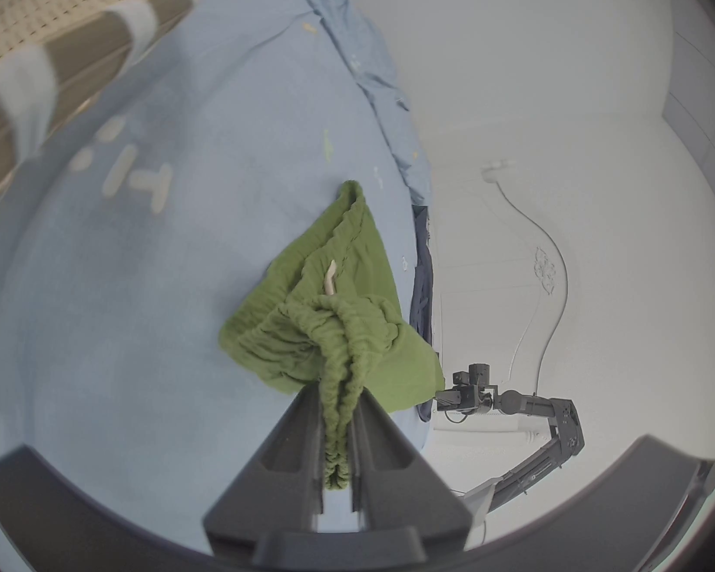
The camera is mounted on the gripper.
Is the point at x=197, y=354 further away from the camera than the point at x=333, y=115? no
depth of the point at x=286, y=226
Tell me briefly. Somewhere near 16.8 cm.
The point at x=218, y=102 and the point at x=333, y=115: distance? Tell me briefly. Looks like 21.2 cm.
Estimate depth: the point at x=218, y=171. Tell me briefly. 10.9 cm.
